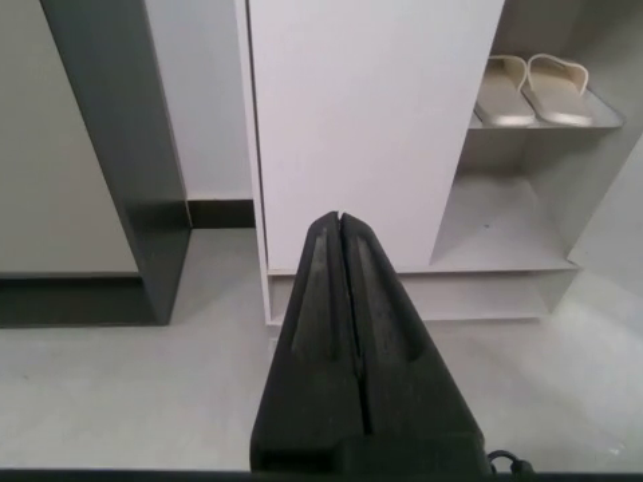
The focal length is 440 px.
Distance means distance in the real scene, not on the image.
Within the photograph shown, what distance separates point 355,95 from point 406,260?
1.012ft

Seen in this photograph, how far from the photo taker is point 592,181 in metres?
0.714

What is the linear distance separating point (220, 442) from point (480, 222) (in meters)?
0.591

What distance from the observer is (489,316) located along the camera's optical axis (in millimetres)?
833

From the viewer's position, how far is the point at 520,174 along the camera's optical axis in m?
0.922

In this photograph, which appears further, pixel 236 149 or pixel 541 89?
pixel 236 149

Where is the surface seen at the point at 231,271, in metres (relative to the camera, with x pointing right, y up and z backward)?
(-0.193, -0.064, -0.922)

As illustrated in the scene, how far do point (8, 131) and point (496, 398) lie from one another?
83.8 centimetres

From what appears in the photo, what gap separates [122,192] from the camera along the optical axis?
63.0cm

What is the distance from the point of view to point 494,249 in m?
0.780

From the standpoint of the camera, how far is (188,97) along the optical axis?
2.716 feet

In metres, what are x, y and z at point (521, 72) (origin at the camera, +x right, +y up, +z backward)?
(0.309, 0.260, -0.692)

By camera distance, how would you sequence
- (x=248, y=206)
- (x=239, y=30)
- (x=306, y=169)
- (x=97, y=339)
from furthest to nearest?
(x=248, y=206), (x=97, y=339), (x=306, y=169), (x=239, y=30)

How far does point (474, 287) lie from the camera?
86.6 cm

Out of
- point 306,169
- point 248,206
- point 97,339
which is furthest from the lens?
point 248,206

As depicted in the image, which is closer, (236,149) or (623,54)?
(623,54)

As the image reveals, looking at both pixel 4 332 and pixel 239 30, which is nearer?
pixel 239 30

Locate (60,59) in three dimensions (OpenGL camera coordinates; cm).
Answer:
(-29.3, 20.4, -48.1)

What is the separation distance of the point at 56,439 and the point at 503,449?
71.0cm

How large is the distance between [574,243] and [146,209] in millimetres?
720

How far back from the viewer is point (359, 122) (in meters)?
0.578

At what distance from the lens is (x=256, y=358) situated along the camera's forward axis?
30.90 inches

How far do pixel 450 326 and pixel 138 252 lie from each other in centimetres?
58.4
